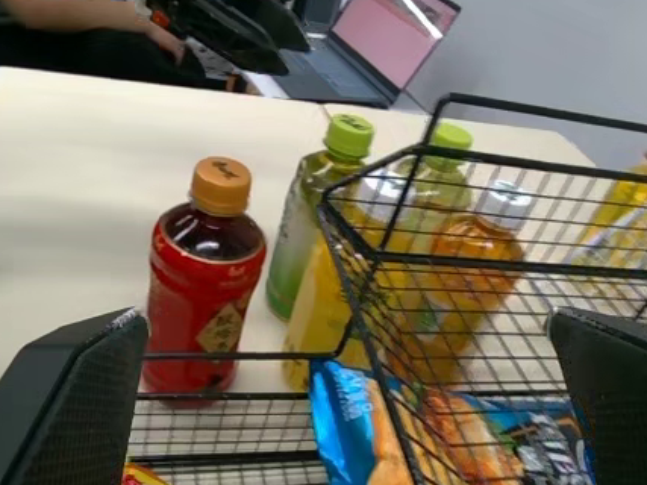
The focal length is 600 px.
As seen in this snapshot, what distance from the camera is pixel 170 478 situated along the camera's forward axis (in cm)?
33.4

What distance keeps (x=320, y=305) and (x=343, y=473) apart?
103 mm

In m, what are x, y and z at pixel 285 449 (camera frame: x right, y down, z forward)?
(-0.024, 0.130, 0.363)

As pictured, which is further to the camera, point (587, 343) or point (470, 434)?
point (470, 434)

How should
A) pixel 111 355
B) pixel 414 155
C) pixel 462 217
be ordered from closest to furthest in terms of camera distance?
pixel 111 355 < pixel 414 155 < pixel 462 217

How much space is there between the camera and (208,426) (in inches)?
14.28

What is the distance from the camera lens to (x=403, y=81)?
1.076 meters

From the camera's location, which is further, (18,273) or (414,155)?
(18,273)

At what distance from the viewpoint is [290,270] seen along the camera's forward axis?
417mm

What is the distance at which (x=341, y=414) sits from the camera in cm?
30.4

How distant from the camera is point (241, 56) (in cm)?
38.4

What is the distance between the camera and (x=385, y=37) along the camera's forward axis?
1.169 meters

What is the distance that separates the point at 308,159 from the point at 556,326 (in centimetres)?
30.3

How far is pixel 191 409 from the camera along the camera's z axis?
372mm

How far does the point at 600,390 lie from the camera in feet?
0.286

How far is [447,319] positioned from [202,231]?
16.0 centimetres

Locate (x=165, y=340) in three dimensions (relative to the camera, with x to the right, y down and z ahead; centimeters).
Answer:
(-9.2, 5.8, 34.1)

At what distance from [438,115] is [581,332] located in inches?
6.65

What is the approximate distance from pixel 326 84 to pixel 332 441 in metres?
0.889

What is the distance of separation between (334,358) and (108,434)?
0.254 m

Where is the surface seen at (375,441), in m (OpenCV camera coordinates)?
(0.026, 0.101, 0.295)

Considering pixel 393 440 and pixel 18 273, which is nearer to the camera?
pixel 393 440

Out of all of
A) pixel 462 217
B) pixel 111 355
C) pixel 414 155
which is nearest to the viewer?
pixel 111 355
